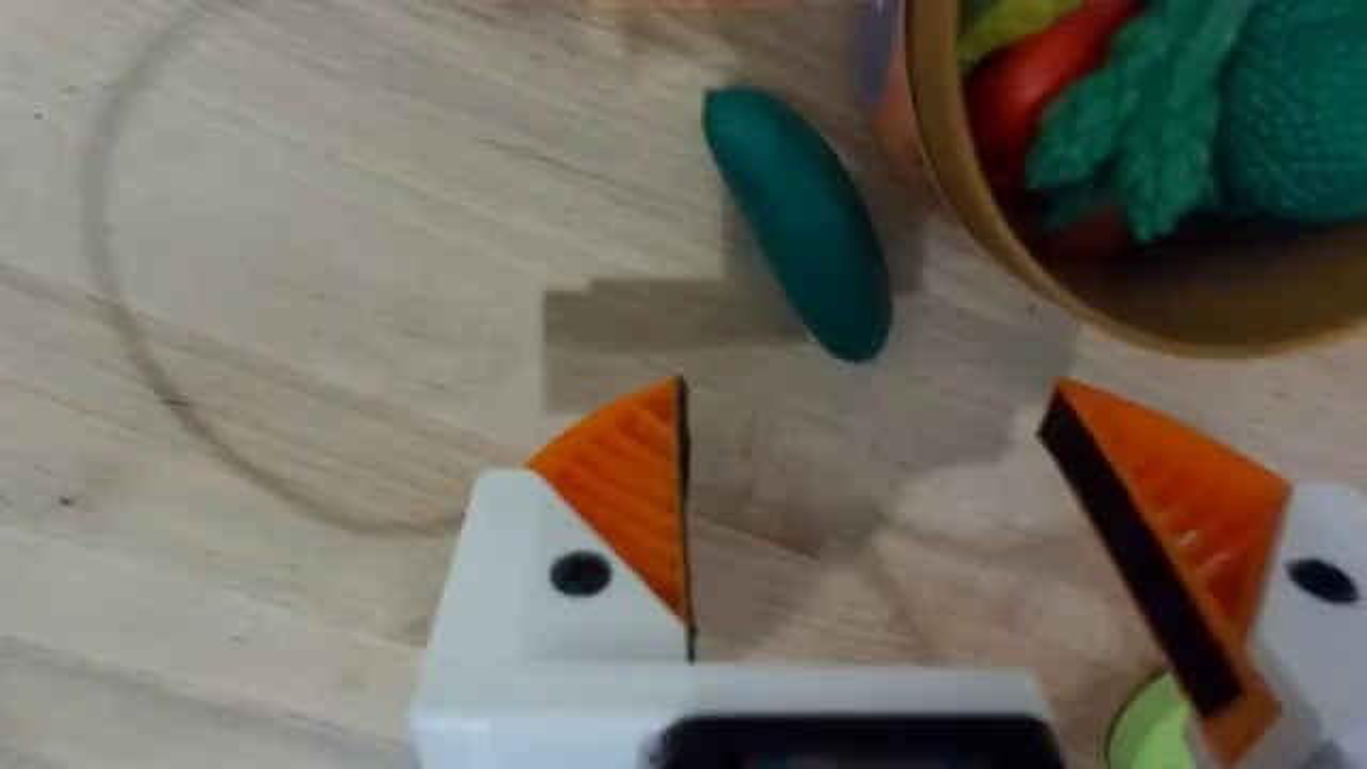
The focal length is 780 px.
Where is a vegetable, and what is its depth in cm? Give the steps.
Location: (797, 214)
Opposite edges: (737, 87), (879, 352)
Span in pixels = √((879 - 737)² + (352 - 87)²) = 301 px
Actual span ≈ 8.8 cm
Depth = focal length · actual span / span in pixels = 780 · 8.8 / 301 = 22.8 cm
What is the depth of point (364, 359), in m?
0.252
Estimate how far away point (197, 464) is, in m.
0.261
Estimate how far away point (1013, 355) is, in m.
0.268
